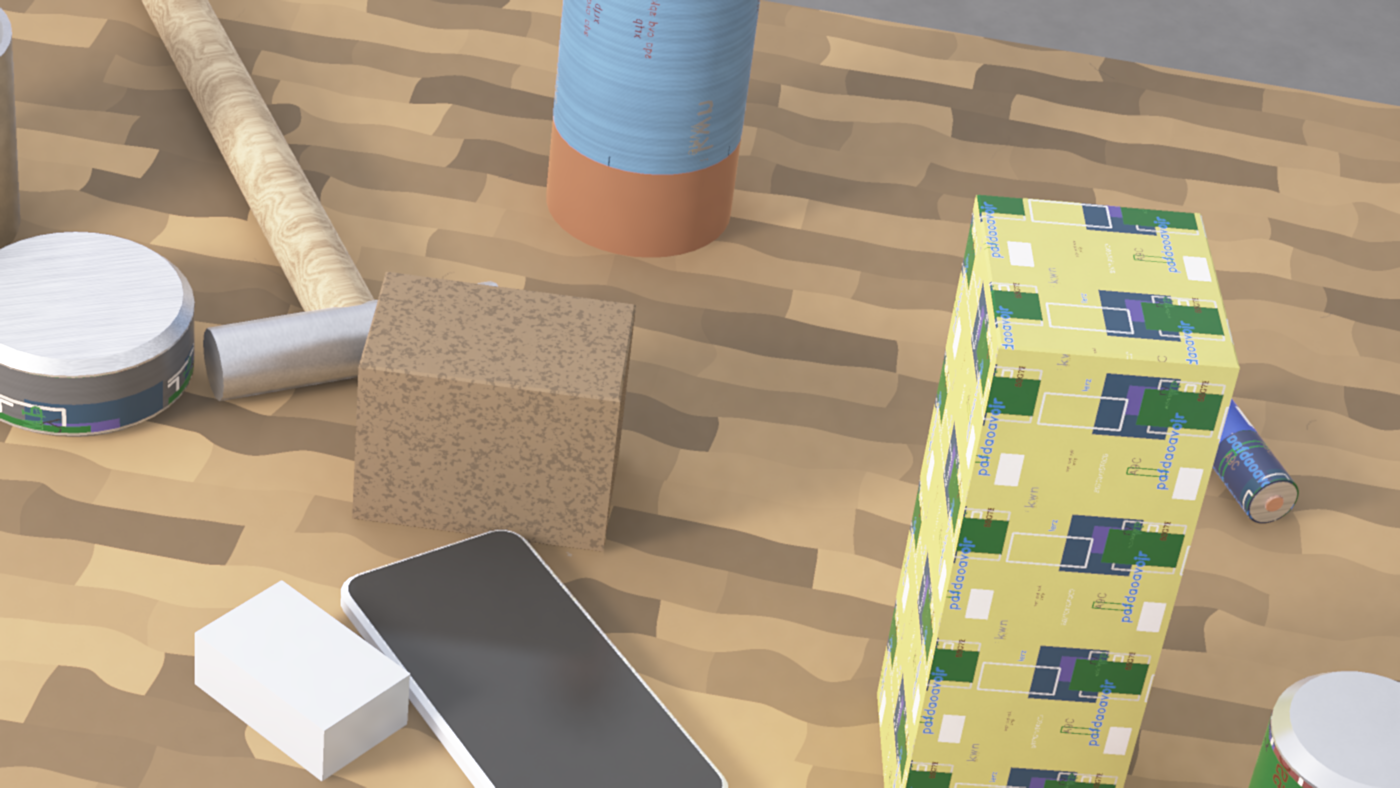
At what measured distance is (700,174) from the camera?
3.746 feet

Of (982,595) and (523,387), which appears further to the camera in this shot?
(523,387)

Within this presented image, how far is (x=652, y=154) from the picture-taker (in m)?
1.128

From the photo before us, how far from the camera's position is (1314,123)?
4.247ft

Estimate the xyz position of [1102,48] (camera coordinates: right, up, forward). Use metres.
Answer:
(0.442, 0.379, 3.184)

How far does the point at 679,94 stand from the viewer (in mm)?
1113

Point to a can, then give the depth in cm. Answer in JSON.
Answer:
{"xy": [91, 334], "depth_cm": 102.5}

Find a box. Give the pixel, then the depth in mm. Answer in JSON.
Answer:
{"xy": [1055, 496], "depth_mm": 823}

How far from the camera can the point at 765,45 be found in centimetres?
129.7

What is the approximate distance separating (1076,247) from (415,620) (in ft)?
0.886

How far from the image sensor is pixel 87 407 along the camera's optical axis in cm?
102.2

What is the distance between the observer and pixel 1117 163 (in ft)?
4.104

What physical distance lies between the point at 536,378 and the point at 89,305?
0.176 metres

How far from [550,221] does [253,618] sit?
0.286 metres

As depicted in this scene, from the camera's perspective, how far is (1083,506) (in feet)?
2.707

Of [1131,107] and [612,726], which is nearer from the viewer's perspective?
[612,726]

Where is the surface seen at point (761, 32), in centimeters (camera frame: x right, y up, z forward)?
(2.8, 16.3, 130.6)

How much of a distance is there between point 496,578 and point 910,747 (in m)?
0.171

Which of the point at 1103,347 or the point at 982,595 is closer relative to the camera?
the point at 1103,347
